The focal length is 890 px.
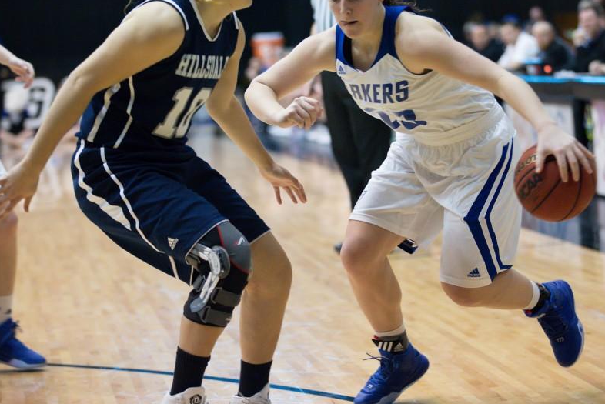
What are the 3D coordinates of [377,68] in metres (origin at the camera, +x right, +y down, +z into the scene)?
(0.25, -0.44, 2.92)

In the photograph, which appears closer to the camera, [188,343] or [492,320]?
[188,343]

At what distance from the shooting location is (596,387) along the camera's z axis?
3185mm

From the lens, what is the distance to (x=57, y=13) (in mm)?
18054

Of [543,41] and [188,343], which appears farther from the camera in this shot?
[543,41]

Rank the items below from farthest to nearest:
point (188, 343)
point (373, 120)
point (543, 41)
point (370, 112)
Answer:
1. point (543, 41)
2. point (373, 120)
3. point (370, 112)
4. point (188, 343)

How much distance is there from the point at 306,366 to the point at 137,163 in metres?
1.32

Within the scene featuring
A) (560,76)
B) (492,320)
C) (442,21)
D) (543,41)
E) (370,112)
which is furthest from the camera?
(442,21)

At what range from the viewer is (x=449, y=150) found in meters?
3.12

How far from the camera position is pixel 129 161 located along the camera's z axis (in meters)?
2.74

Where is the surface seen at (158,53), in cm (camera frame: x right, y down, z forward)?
(-41, -43, 258)

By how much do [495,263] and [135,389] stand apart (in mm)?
1471

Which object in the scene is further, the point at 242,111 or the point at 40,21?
the point at 40,21

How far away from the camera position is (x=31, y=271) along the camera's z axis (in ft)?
19.5

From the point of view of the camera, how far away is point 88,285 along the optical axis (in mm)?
5466

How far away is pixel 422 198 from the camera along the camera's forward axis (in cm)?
314

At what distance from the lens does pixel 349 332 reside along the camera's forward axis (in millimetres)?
4128

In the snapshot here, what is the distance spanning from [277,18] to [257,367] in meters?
15.3

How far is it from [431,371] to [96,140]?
1603 mm

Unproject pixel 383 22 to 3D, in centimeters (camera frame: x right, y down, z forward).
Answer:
(27, -59, 290)

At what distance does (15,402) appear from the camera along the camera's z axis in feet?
11.2

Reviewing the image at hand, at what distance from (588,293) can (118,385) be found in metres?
2.36

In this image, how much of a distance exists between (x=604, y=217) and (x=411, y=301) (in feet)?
8.26
